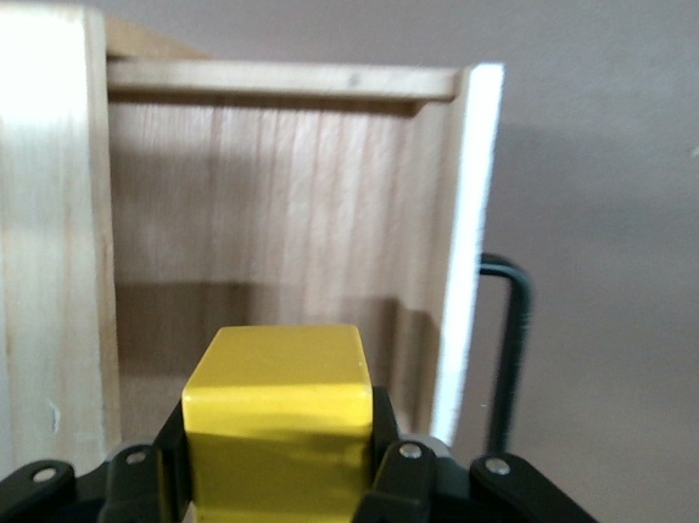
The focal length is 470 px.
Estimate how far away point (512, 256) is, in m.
0.347
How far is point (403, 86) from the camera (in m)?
0.157
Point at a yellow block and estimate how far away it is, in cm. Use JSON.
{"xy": [278, 397], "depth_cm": 12.6}
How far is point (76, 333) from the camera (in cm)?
16.3
